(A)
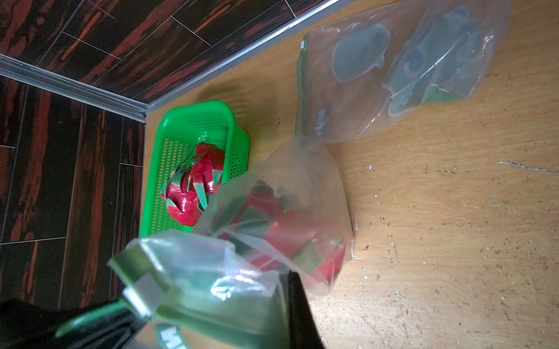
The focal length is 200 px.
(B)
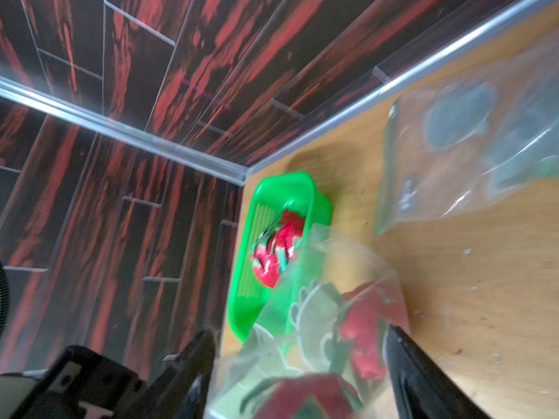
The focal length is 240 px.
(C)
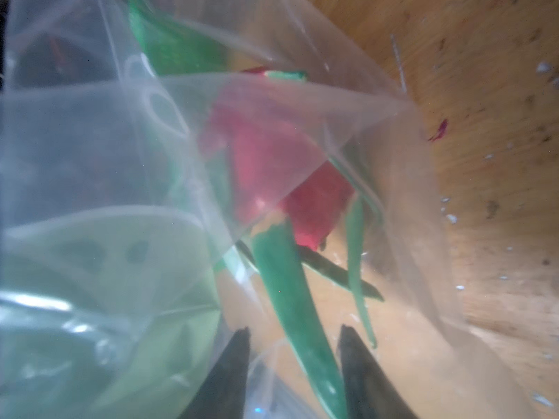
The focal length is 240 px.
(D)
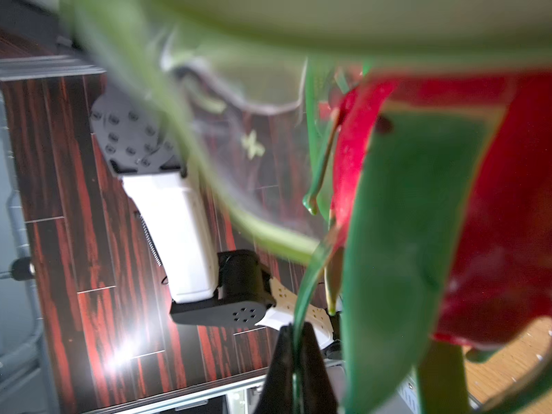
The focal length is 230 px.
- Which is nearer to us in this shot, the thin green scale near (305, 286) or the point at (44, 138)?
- the thin green scale near (305, 286)
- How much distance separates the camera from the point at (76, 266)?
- 772 mm
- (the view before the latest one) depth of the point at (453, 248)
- 122 mm
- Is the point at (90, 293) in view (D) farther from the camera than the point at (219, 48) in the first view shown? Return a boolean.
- true
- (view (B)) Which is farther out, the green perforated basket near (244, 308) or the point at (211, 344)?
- the green perforated basket near (244, 308)
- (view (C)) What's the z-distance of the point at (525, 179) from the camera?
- 93 mm
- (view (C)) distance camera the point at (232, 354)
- 83 mm
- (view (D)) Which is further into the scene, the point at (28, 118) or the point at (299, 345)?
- the point at (28, 118)
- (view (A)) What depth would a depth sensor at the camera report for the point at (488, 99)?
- 268 mm
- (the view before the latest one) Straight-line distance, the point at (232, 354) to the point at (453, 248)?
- 120 mm
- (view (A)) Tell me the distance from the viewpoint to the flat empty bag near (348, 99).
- 358 mm
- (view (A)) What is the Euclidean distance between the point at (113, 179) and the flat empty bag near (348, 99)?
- 809 mm
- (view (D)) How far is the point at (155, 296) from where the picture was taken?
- 795 mm
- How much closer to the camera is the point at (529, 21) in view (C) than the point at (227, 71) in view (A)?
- 460 mm
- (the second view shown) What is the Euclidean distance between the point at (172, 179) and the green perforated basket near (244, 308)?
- 536 mm
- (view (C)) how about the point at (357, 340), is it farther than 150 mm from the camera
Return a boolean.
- true
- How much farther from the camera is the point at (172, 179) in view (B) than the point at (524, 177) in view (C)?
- 808 mm
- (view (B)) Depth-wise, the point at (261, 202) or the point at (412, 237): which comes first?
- the point at (412, 237)
